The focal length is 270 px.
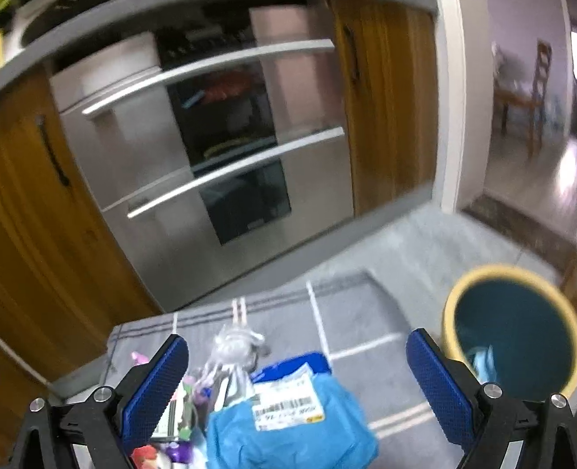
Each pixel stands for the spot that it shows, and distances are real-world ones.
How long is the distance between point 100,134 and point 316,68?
455 mm

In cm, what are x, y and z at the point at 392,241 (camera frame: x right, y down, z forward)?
(33.8, 1.9, 85.1)

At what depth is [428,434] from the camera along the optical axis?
0.726 ft

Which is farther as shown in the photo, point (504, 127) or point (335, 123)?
point (504, 127)

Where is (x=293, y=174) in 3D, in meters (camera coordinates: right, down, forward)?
(0.011, -0.140, 0.626)

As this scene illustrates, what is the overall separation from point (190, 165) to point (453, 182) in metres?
0.88

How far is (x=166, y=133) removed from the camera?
0.44 m

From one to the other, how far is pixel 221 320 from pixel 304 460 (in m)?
0.27

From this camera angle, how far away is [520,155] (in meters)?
1.32

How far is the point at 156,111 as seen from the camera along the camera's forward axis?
414mm

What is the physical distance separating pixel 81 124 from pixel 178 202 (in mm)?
257

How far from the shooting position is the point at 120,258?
19.38 inches

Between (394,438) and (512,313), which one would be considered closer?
(394,438)

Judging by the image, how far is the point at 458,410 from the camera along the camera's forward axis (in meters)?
0.06

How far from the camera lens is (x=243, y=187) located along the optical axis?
578 millimetres

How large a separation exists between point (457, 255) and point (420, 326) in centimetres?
30.9

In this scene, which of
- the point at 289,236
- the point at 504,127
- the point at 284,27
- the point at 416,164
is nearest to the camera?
the point at 284,27

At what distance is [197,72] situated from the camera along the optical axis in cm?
39.1

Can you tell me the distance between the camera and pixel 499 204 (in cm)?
91.7

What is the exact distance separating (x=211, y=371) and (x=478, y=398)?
33.5 centimetres

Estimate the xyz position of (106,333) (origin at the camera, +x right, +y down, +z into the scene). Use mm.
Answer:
(-453, 231, 534)

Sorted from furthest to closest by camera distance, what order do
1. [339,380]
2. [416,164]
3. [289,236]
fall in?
[416,164], [289,236], [339,380]

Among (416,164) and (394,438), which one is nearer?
(394,438)
